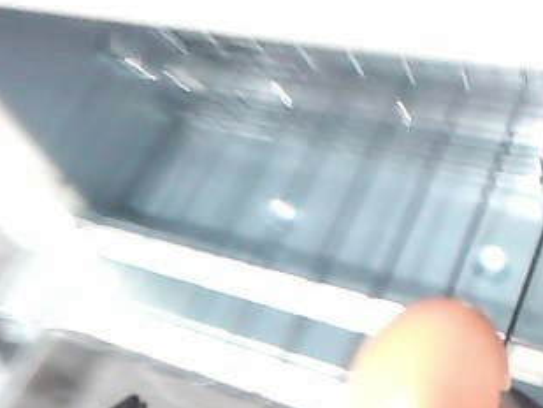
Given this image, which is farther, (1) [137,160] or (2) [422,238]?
(1) [137,160]

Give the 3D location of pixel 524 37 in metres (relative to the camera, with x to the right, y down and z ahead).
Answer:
(0.044, -0.029, 0.137)

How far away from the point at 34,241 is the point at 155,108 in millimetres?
91

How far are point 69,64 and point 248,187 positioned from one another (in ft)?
0.318

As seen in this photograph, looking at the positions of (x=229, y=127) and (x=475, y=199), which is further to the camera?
(x=229, y=127)

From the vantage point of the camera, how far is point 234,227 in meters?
0.369

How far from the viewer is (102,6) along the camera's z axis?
183mm

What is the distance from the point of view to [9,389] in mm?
382

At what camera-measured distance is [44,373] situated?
381 mm

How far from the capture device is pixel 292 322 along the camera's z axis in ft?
1.050

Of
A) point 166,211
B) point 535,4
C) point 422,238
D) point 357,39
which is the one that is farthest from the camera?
point 166,211

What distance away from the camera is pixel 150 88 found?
1.308ft

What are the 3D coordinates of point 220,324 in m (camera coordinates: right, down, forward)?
(-0.023, 0.054, 0.355)

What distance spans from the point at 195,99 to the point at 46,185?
97mm

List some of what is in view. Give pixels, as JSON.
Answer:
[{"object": "egg", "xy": [426, 401]}]

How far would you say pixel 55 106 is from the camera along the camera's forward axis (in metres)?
0.352

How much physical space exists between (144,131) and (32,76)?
0.250ft

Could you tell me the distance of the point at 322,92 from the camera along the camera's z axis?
37.5 centimetres
